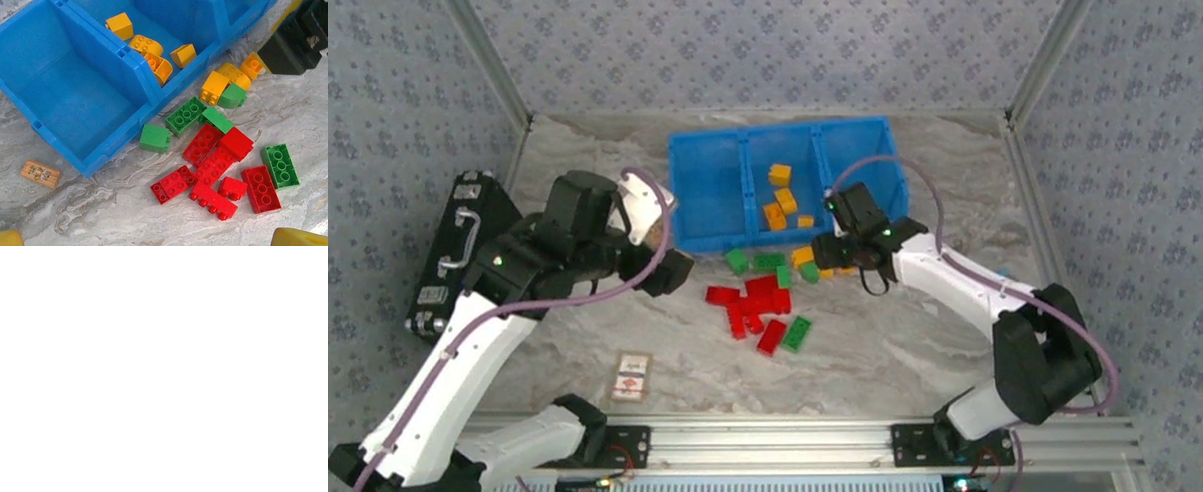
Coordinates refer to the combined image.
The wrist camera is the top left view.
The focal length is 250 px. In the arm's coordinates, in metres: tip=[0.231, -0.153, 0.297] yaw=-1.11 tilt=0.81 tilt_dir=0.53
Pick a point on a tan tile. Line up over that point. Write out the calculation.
Tan tile: at (41, 174)
Where the gripper would land: (160, 243)
Gap right in the picture ≈ -0.182 m
Gap up in the picture ≈ 0.101 m
Picture right, in the arm's axes = (cos(yaw), sin(yaw)) = (cos(-1.11), sin(-1.11)) = (0.445, -0.896)
Picture up, in the arm's axes = (-sin(yaw), cos(yaw)) = (0.896, 0.445)
Move = gap right · picture right + gap up · picture up = -0.182 · (0.445, -0.896) + 0.101 · (0.896, 0.445) = (0.010, 0.208) m
Target = tip + move = (0.231, -0.153) + (0.010, 0.208) = (0.241, 0.055) m
Distance to move = √(0.010² + 0.208²) = 0.208 m
Already lined up (within 0.02 m)? 0.208 ≥ 0.02, so no
